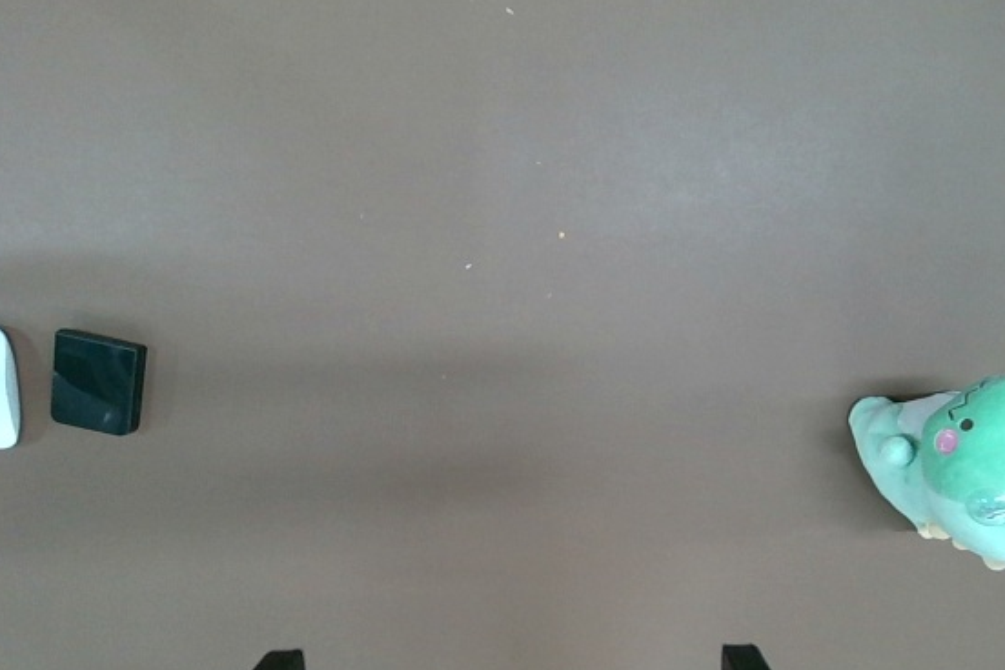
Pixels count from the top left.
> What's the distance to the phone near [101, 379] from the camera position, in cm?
61.3 centimeters
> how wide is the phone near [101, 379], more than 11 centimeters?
no
